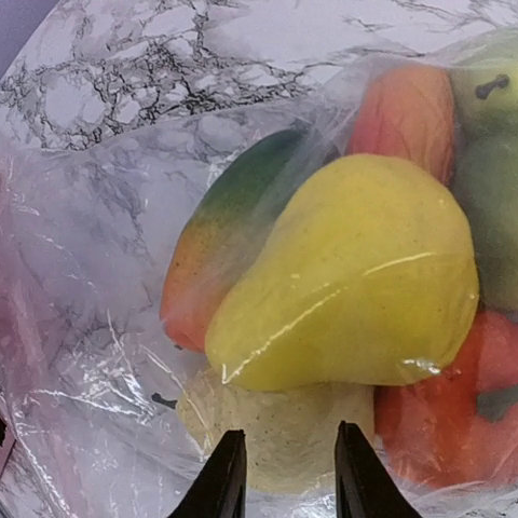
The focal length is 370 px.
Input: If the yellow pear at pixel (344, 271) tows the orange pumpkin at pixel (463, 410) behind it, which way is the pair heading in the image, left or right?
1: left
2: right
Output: 1
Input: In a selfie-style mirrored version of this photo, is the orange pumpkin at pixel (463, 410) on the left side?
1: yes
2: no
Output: 1
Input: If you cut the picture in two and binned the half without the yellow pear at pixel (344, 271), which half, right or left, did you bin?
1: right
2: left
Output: 2
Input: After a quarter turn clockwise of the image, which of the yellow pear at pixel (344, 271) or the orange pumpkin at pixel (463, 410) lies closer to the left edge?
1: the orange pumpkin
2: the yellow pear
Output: 1
